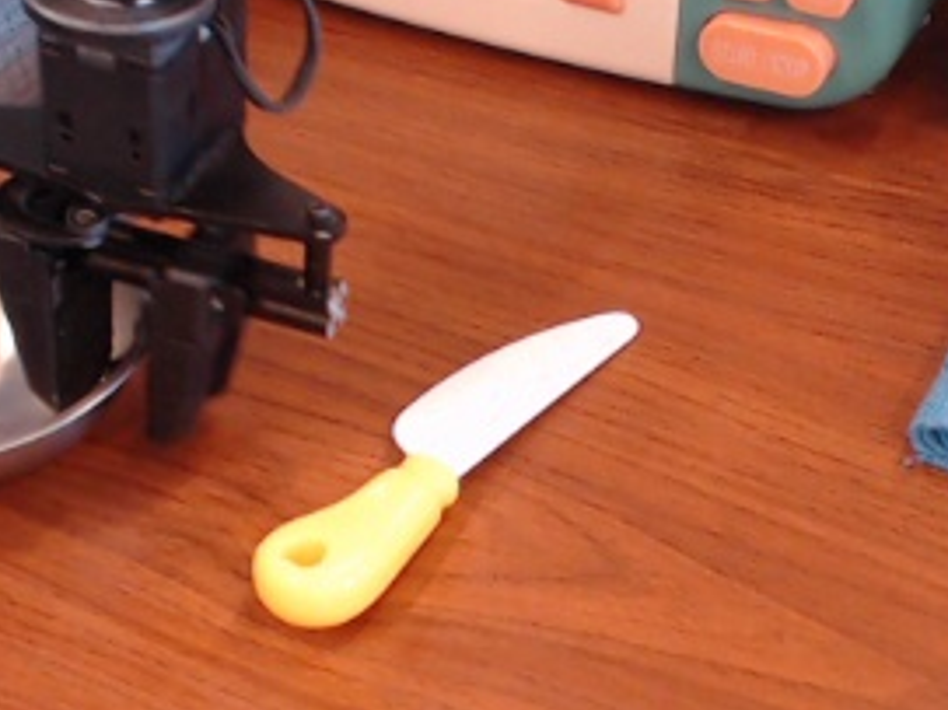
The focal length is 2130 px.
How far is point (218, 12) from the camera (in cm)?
46.1
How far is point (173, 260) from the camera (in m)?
0.477
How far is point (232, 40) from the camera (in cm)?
47.3
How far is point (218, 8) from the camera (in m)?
0.460
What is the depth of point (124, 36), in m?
0.429
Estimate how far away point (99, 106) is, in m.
0.448
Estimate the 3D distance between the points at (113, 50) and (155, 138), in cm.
2.1
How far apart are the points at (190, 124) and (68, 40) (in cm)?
4.0
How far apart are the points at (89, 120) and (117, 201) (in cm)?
1.8
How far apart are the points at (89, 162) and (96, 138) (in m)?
0.007
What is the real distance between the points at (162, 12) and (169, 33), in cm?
0.4
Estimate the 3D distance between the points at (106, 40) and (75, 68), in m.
0.019
